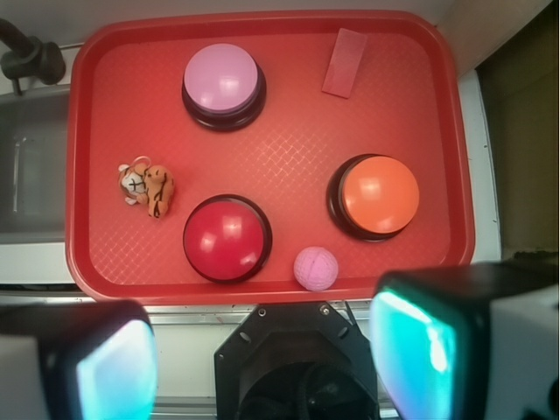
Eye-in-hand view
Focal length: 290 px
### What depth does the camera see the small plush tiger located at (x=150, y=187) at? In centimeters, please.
26.9

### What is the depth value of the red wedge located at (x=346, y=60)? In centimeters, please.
30.2

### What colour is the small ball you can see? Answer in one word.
Pink

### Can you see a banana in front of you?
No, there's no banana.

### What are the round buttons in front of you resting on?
A red tray

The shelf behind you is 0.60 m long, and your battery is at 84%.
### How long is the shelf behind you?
The shelf behind me is 0.60 m long.

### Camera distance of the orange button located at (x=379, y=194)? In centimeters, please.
26.1

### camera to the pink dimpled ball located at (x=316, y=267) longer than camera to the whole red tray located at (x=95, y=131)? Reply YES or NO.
NO.

